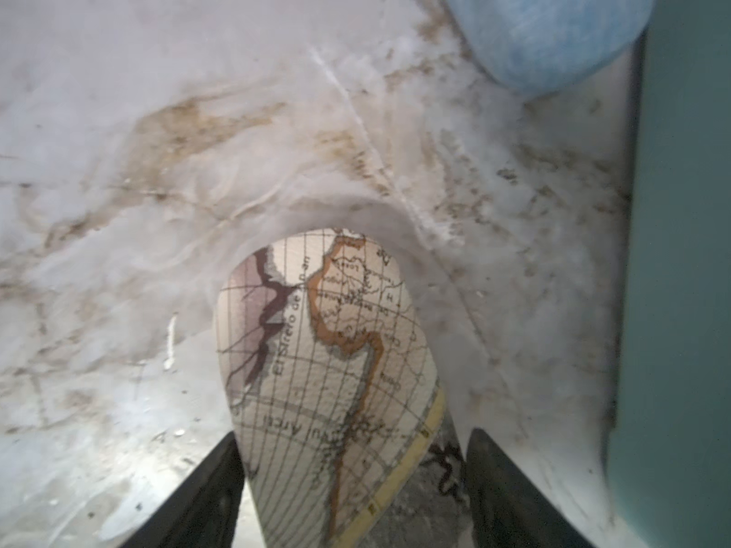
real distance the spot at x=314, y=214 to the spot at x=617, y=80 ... 13.8 centimetres
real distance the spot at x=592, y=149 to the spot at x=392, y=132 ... 8.4 centimetres
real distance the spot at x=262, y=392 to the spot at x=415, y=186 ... 8.8 centimetres
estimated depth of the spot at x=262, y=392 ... 7.6 centimetres
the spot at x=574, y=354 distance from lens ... 12.7 centimetres
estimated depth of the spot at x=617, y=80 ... 13.2 centimetres
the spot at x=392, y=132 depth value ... 12.2 centimetres
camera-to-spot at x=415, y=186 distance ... 12.2 centimetres
